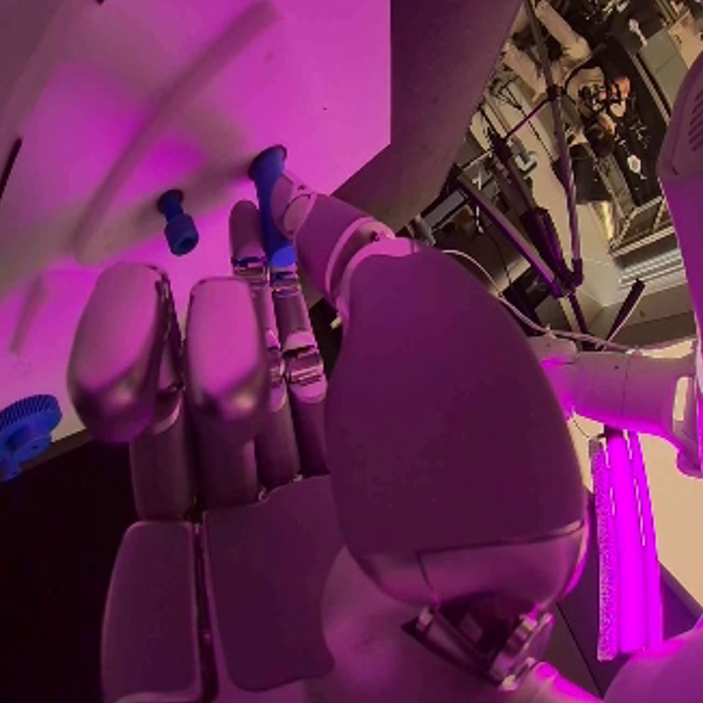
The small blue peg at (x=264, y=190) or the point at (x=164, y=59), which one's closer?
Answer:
the point at (x=164, y=59)
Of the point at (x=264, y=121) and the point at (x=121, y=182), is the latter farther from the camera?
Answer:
no
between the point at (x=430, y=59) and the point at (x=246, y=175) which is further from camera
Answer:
the point at (x=430, y=59)
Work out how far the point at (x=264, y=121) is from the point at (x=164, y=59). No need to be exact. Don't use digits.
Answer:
five centimetres
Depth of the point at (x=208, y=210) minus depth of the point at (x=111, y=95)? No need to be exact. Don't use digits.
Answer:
eight centimetres
